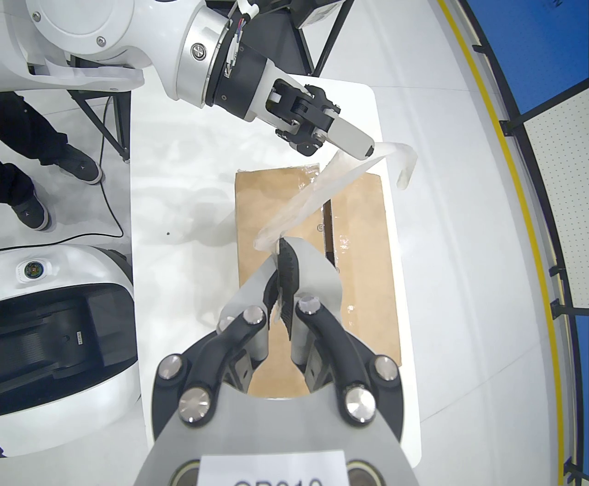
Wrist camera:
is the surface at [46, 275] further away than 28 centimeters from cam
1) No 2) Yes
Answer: 2
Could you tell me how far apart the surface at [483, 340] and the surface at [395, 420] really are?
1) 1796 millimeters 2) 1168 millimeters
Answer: 1
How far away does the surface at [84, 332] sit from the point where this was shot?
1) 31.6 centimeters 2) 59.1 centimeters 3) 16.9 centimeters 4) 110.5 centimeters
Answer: 2
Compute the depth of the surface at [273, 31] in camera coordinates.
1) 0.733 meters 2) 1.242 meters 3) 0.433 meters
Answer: 1
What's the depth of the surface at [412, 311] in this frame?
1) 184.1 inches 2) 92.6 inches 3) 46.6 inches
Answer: 3
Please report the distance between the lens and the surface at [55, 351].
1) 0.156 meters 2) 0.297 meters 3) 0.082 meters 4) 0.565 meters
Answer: 4
